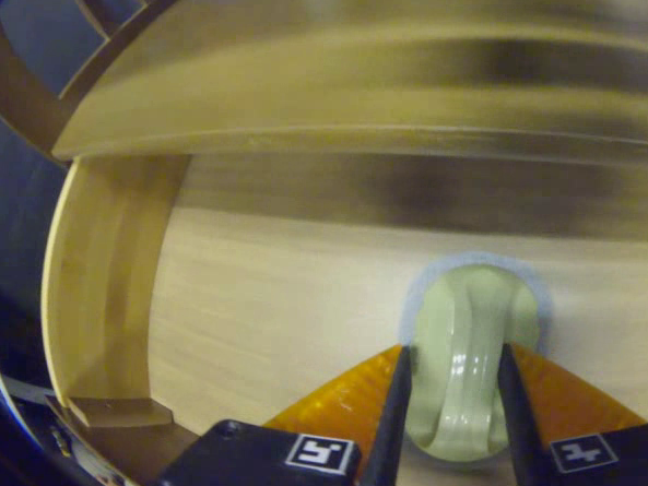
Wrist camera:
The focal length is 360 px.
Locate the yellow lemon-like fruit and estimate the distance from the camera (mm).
This image doesn't seem to have a yellow lemon-like fruit in it.
